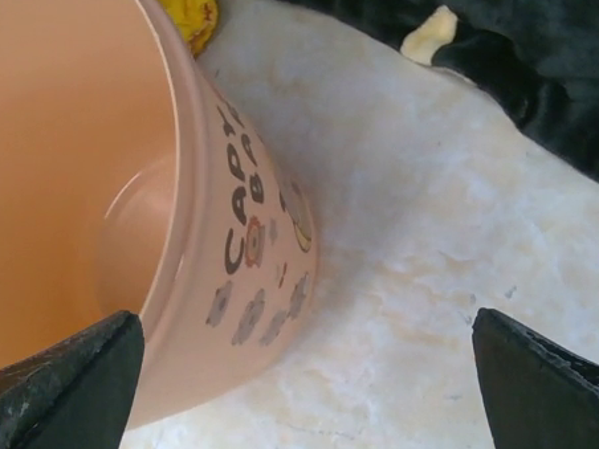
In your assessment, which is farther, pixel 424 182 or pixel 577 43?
pixel 424 182

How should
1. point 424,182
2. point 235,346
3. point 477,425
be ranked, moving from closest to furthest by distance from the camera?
1. point 235,346
2. point 477,425
3. point 424,182

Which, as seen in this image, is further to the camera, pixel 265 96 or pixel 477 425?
pixel 265 96

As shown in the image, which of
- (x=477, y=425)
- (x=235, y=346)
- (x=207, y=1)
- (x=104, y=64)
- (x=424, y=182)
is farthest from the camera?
(x=207, y=1)

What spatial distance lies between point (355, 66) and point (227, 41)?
0.115 meters

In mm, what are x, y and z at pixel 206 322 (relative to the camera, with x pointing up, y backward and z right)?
(-41, -241, -39)

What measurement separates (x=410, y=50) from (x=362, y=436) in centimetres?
28.2

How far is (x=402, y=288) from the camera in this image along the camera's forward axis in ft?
1.342

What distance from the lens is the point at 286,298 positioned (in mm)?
342

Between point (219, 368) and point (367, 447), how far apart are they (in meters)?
0.160

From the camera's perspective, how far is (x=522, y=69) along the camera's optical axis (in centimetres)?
39.1

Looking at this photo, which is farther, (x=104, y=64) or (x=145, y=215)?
(x=145, y=215)

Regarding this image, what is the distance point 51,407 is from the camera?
0.321 ft

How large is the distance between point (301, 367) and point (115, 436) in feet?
0.985

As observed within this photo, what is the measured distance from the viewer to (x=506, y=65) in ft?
1.280

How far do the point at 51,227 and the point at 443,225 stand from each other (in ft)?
0.918

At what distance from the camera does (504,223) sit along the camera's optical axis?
1.302 feet

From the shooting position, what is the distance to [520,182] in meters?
0.399

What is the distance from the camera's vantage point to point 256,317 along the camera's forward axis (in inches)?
11.78

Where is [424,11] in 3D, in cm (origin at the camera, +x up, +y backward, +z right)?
(15.3, -41.2, 9.0)

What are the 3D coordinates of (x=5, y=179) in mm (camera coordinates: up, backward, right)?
(29, -376, -189)

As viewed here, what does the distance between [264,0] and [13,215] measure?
0.260 metres

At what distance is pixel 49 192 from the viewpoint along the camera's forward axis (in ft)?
1.324
